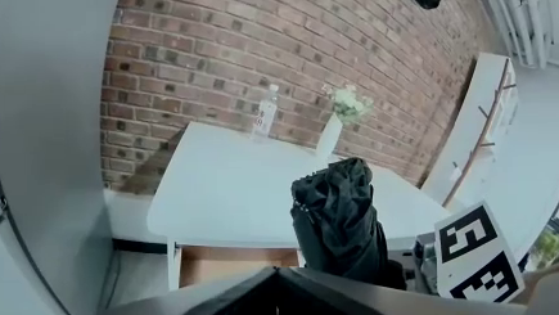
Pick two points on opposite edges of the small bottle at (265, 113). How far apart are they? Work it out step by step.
True size ≈ 20.3 cm
Opposite edges: (258, 138), (274, 86)
Size in pixels = √((274 − 258)² + (138 − 86)²) = 54 px
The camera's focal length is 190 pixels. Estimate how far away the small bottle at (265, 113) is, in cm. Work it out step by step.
Depth = focal length × true size ÷ size in pixels = 190 × 20.3 ÷ 54 = 71.4 cm
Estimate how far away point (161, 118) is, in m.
0.69
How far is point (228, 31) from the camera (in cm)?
61.4
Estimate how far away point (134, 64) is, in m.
0.57
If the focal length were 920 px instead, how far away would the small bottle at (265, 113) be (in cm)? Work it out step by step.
Depth = focal length × true size ÷ size in pixels = 920 × 20.3 ÷ 54 = 345.9 cm
